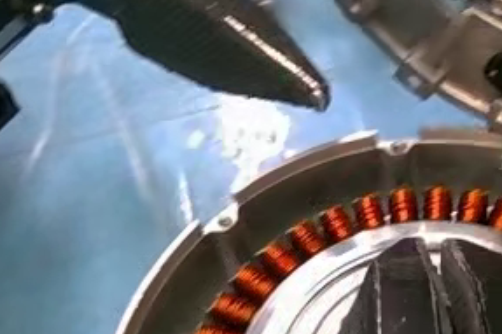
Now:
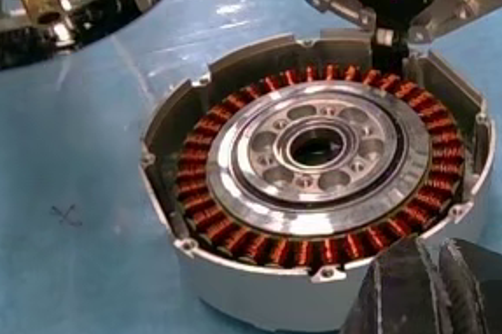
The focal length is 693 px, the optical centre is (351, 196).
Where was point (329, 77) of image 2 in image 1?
[436, 214]
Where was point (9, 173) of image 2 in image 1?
out of view
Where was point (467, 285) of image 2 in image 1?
on the gripper
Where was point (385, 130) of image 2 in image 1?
out of view
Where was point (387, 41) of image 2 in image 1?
out of view
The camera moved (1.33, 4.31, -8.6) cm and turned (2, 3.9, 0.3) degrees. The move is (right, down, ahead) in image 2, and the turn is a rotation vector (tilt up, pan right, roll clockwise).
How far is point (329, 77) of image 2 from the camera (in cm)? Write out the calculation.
Same point in image 1: (436, 214)
Lens distortion: small
Without the rotation = (436, 214) rotated by (-2, -3.9, -0.3) degrees = (389, 238)
Parallax in y = 238 - 77 = 161 px
Pixels from centre = 238 - 196 = 42 px
Depth = (focal length * move down - pixels from centre * move ahead) / parallax = (693 * 4.31 - 42 * (-8.6)) / 161 = (2986.83 - (-361.2)) / 161 = 3348.03 / 161 = 20.8 cm
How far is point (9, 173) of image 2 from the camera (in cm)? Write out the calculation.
Same point in image 1: out of view, so can't triangulate
Depth by eye ~ 22.9 cm
